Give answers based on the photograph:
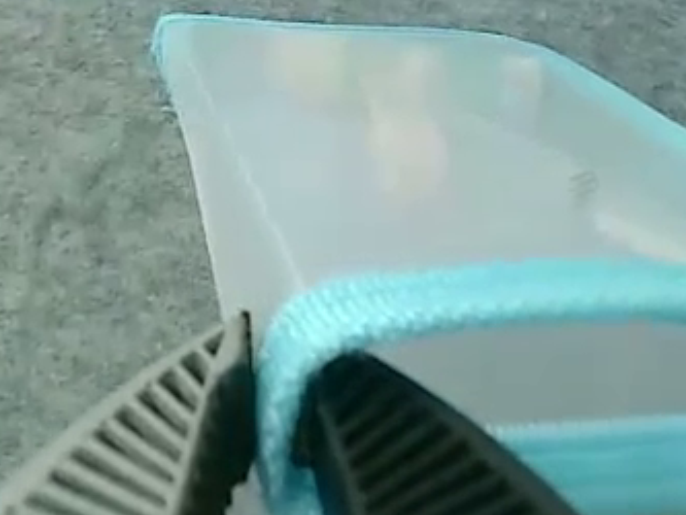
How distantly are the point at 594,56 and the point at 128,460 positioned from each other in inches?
8.60

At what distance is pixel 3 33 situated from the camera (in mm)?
266

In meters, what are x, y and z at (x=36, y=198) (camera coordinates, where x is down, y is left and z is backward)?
(-0.015, 0.078, -0.236)

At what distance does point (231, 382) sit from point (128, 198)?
0.13 metres

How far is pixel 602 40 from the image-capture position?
0.28m

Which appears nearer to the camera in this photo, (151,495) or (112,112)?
(151,495)

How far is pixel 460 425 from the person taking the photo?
4.10 inches

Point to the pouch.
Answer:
(528, 211)

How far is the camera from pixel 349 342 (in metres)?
0.11

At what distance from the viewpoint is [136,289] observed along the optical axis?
0.23 metres

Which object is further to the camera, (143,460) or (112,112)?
(112,112)

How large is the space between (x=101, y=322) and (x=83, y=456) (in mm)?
124

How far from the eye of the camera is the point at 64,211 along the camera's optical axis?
0.772 ft

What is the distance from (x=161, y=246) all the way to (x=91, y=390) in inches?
1.58

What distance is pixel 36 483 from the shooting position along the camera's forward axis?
0.10 meters

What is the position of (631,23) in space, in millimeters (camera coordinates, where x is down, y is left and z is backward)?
(-73, -91, -287)

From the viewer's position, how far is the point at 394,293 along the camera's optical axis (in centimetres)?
11.8
